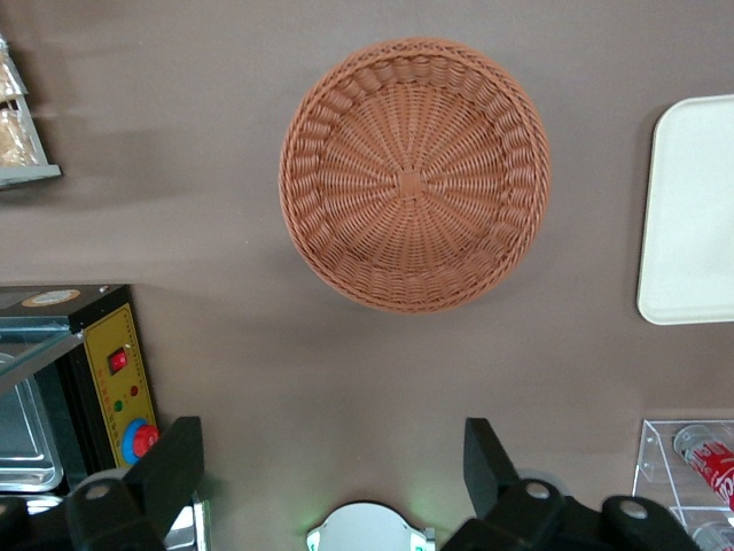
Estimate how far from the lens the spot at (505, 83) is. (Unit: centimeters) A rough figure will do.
44 cm
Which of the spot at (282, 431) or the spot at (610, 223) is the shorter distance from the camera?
the spot at (610, 223)
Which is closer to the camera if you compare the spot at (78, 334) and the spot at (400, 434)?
the spot at (78, 334)
